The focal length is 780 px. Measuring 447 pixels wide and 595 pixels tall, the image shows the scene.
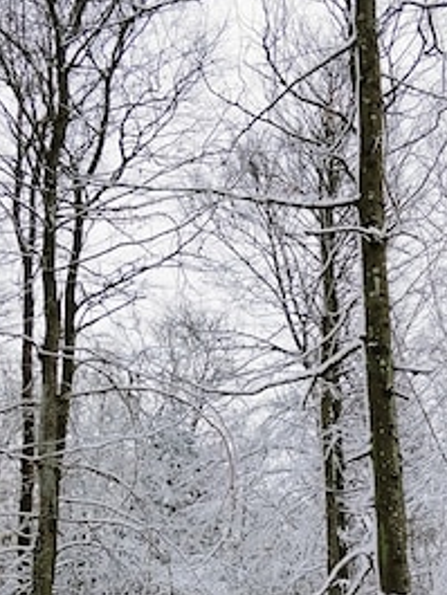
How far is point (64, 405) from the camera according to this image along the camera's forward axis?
10.3m

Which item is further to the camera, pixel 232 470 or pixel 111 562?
pixel 111 562

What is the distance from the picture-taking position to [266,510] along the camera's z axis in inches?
522

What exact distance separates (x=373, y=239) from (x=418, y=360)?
5244 millimetres

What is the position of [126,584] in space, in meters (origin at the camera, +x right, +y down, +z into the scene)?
(-1.57, 4.64, 12.02)

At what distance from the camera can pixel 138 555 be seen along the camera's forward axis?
34.0ft

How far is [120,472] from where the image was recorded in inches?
472

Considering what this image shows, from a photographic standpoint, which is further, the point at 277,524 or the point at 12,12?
the point at 277,524

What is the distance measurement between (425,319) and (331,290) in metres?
1.41

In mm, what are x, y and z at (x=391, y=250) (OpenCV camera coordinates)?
(1573, -411, 7555)

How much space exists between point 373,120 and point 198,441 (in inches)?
481

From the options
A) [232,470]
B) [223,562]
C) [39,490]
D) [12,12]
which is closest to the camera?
[232,470]

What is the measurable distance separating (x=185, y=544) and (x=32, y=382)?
157 inches

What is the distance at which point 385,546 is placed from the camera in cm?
477

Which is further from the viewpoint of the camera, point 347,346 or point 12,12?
point 12,12

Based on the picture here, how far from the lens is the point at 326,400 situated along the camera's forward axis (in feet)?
40.6

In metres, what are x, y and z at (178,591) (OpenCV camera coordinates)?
(-0.64, 4.16, 10.53)

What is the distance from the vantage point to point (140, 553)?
1029cm

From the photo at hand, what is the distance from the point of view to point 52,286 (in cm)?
973

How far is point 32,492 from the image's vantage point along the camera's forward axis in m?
11.7

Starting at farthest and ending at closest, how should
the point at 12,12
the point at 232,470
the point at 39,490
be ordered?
the point at 12,12 → the point at 39,490 → the point at 232,470

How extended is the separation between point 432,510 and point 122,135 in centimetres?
699

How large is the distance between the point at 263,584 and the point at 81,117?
9.39 meters
